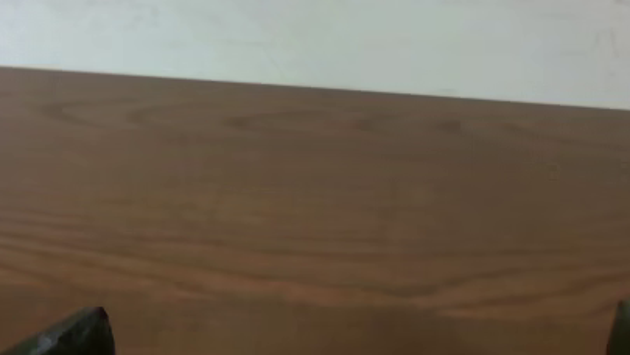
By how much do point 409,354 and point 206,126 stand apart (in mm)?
327

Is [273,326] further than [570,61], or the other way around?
[570,61]

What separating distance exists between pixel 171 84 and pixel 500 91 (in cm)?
39.4

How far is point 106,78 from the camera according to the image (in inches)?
24.88

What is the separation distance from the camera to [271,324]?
313mm

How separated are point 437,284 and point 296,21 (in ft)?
1.163

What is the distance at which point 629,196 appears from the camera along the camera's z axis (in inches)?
16.98

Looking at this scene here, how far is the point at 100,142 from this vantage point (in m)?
0.498

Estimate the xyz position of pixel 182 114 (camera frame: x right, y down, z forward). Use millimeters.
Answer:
(-140, -68, 553)

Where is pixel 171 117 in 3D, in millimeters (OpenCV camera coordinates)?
(-150, -64, 545)

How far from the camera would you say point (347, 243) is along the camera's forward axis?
1.236 ft

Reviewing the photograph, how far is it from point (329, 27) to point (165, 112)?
203 millimetres

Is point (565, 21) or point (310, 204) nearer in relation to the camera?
point (310, 204)

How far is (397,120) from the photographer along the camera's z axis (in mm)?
549

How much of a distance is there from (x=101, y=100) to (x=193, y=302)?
0.336m

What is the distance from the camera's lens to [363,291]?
0.336m

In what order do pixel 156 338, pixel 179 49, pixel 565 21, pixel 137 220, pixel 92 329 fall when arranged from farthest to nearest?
pixel 179 49 → pixel 565 21 → pixel 137 220 → pixel 156 338 → pixel 92 329

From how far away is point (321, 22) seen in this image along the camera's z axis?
1.864 ft

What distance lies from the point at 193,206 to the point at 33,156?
6.78 inches

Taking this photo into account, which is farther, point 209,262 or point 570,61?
point 570,61

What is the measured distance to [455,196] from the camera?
429mm

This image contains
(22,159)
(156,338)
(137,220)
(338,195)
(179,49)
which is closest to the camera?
(156,338)

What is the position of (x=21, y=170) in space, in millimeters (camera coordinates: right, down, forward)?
(-252, -7, 454)
